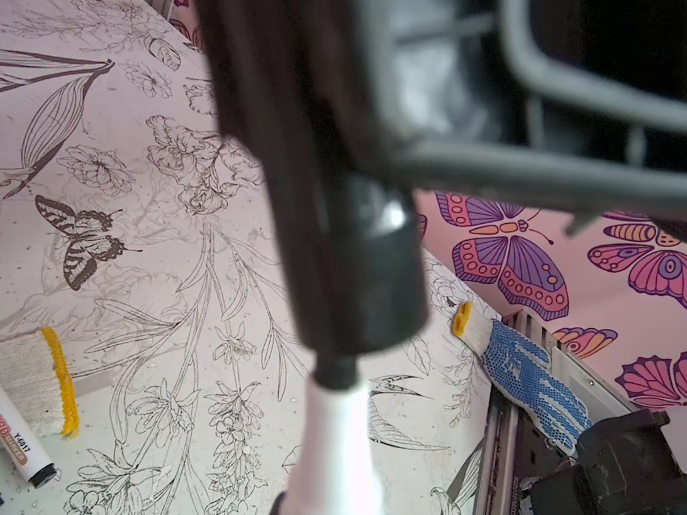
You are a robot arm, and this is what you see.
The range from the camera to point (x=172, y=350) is 324 millimeters.
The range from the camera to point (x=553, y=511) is 373 millimeters.
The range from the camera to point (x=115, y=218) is 372 millimeters.
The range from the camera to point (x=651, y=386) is 647 millimeters.
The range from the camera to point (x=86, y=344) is 293 millimeters.
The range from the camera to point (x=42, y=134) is 384 millimeters.
